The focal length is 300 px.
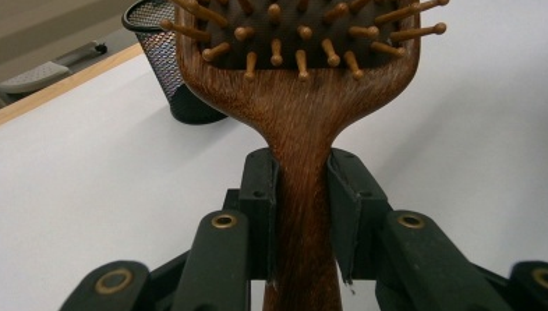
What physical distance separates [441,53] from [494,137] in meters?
0.126

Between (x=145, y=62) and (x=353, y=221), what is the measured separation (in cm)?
41.0

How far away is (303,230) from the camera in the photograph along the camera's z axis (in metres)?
0.084

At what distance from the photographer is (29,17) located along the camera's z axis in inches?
43.38

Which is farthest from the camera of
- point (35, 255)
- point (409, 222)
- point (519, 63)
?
point (519, 63)

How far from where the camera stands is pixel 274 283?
0.084 metres

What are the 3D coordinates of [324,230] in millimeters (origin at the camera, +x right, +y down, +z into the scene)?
(14, 21, 85)

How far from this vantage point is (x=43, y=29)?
114.8 cm

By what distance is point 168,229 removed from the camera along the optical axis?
8.48 inches

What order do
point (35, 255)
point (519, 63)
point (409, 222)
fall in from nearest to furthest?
point (409, 222) → point (35, 255) → point (519, 63)

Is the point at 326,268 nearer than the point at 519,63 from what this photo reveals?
Yes

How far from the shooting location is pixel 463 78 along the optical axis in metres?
0.281

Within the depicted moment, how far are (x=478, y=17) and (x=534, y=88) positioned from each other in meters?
0.142

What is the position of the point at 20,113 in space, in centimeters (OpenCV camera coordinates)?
(-34.3, -5.7, 40.1)

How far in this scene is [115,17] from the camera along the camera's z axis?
129.8 cm

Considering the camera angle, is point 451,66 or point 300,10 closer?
point 300,10

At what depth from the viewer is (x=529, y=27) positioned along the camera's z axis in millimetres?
323

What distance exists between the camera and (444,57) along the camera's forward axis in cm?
30.8

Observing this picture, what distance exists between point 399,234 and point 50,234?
26.0cm

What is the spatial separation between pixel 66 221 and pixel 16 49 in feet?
4.191

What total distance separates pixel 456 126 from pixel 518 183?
6.1cm

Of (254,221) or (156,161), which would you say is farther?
(156,161)

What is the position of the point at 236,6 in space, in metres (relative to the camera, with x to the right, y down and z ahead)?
(-0.011, -0.042, 0.085)
